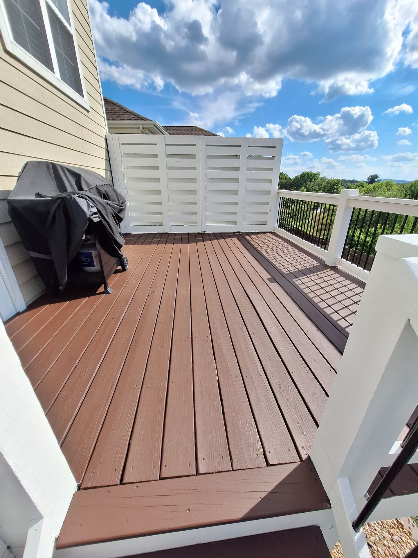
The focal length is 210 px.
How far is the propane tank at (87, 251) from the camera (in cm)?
205.1
